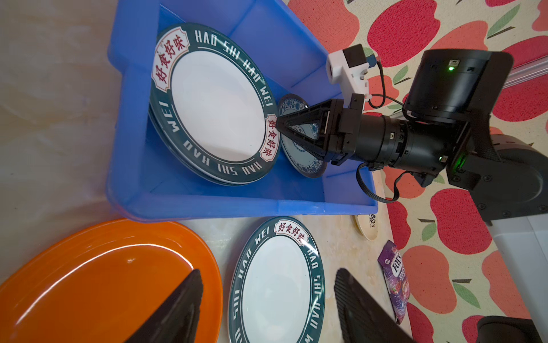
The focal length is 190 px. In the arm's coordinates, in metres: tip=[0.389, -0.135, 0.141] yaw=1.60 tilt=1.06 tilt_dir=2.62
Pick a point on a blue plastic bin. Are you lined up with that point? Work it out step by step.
Blue plastic bin: pixel (139, 165)
Where the gripper would land if lowered vertically: (179, 264)
Offset right in the picture: about -0.059 m
Offset up in the picture: about 0.049 m
Picture right, in the arm's axes = (cos(yaw), sin(yaw)) = (cos(1.60), sin(1.60)) = (-0.029, 1.000)
Picture up, in the arm's axes = (-sin(yaw), cos(yaw)) = (-1.000, -0.029)
Move = offset right * picture right + offset up * picture up = -0.059 * (-0.029, 1.000) + 0.049 * (-1.000, -0.029) = (-0.047, -0.060) m
Goal = tip + move = (0.389, -0.135) + (-0.047, -0.060) = (0.342, -0.195) m
Distance to move = sqrt((-0.047)^2 + (-0.060)^2) = 0.076 m
Lined up (within 0.02 m)? 0.076 >= 0.02, so no
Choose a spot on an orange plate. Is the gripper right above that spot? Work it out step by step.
Orange plate: pixel (88, 291)
Where the gripper would land if lowered vertically: (179, 264)
Offset right in the picture: about -0.058 m
Offset up in the picture: about -0.012 m
Picture right, in the arm's axes = (cos(yaw), sin(yaw)) = (cos(1.60), sin(1.60)) = (-0.029, 1.000)
Picture up, in the arm's axes = (-sin(yaw), cos(yaw)) = (-1.000, -0.029)
Move = offset right * picture right + offset up * picture up = -0.058 * (-0.029, 1.000) + (-0.012) * (-1.000, -0.029) = (0.014, -0.058) m
Goal = tip + move = (0.389, -0.135) + (0.014, -0.058) = (0.403, -0.193) m
Distance to move = sqrt(0.014^2 + (-0.058)^2) = 0.060 m
Lined up (within 0.02 m)? 0.060 >= 0.02, so no
